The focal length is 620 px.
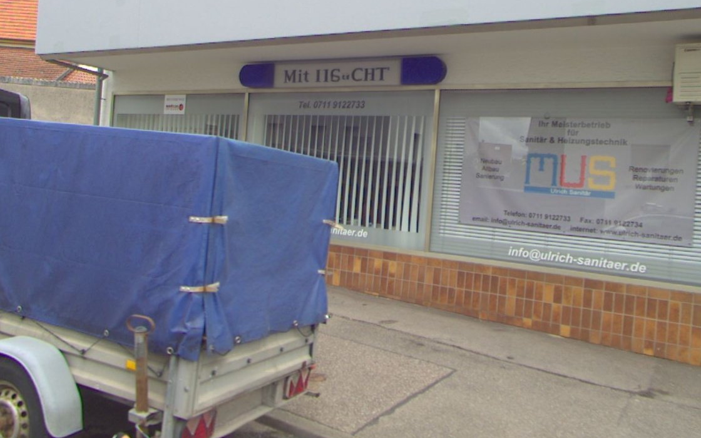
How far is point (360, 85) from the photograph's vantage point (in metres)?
7.76

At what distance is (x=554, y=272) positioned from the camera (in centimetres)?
666

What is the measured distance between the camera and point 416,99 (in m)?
7.53

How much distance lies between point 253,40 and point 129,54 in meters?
2.24

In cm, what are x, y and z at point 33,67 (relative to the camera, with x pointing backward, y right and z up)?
(-3712, -1922, 886)

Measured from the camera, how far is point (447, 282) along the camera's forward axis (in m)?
7.31

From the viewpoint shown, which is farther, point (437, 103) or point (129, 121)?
point (129, 121)

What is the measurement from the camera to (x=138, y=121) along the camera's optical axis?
34.2ft

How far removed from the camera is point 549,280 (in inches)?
264

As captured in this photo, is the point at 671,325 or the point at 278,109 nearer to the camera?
the point at 671,325

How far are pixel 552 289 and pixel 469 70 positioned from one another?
101 inches

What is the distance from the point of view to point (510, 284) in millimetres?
6917

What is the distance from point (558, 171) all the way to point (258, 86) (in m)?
4.25

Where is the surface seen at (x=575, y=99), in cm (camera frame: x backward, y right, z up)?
(-656, 242, 124)

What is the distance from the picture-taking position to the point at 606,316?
6.41 meters

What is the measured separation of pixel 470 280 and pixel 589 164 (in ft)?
5.91

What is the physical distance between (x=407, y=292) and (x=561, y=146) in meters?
2.45

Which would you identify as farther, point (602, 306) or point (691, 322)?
point (602, 306)

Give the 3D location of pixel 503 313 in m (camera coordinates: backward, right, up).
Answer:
(-6.95, 1.71, -1.02)

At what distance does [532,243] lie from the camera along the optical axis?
269 inches

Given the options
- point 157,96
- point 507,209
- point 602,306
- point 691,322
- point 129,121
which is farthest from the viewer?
point 129,121

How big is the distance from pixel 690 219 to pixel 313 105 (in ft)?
15.4

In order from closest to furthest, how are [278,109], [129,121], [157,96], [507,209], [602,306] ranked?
[602,306] < [507,209] < [278,109] < [157,96] < [129,121]
